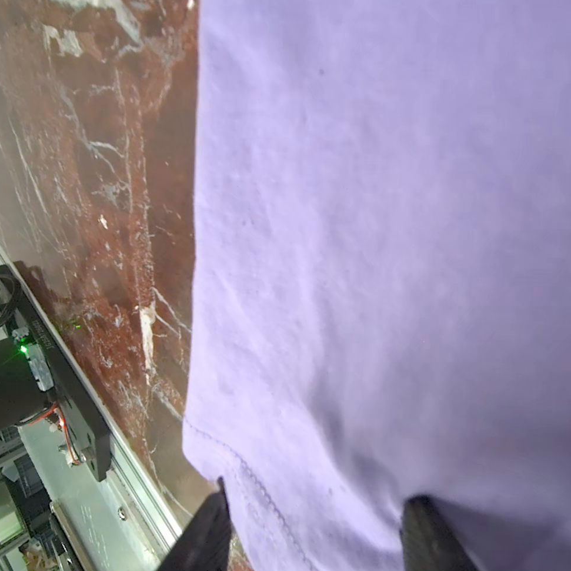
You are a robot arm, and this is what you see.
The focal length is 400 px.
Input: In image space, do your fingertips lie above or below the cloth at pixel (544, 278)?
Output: below
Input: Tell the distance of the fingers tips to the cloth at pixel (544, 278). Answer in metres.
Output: 0.071
